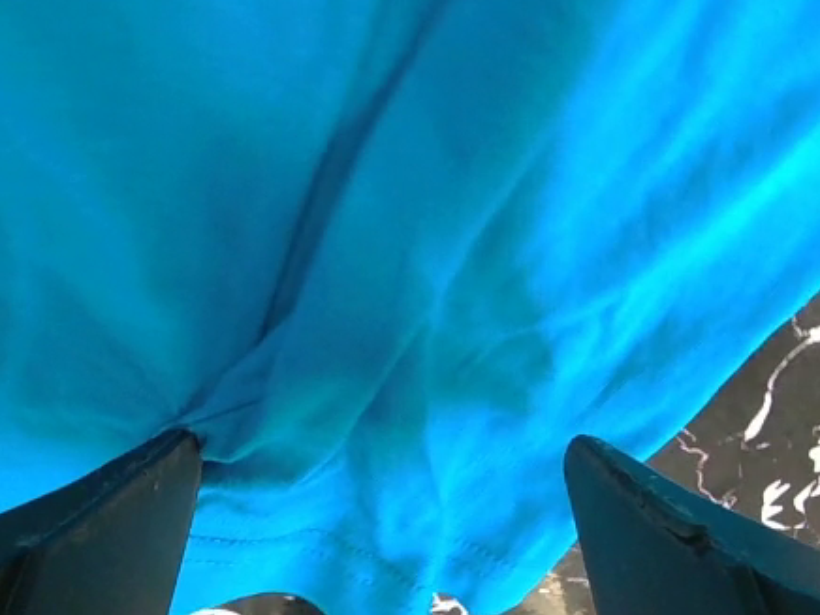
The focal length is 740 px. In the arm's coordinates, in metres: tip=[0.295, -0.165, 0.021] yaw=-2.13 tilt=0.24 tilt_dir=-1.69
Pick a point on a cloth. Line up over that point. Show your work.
Cloth: at (394, 196)
Going straight down, the gripper lands at: (380, 449)
Offset right in the picture ≈ 0.003 m
Offset up in the picture ≈ 0.056 m
Picture right, in the arm's axes = (cos(yaw), sin(yaw)) = (cos(-2.13), sin(-2.13)) = (-0.531, -0.848)
Picture up, in the arm's axes = (-sin(yaw), cos(yaw)) = (0.848, -0.531)
Move = offset right * picture right + offset up * picture up = 0.003 * (-0.531, -0.848) + 0.056 * (0.848, -0.531) = (0.046, -0.032) m
Goal = tip + move = (0.295, -0.165) + (0.046, -0.032) = (0.341, -0.197) m
Distance to move = sqrt(0.046^2 + (-0.032)^2) = 0.056 m
Lined up before moving (within 0.02 m)? 0.056 >= 0.02, so no
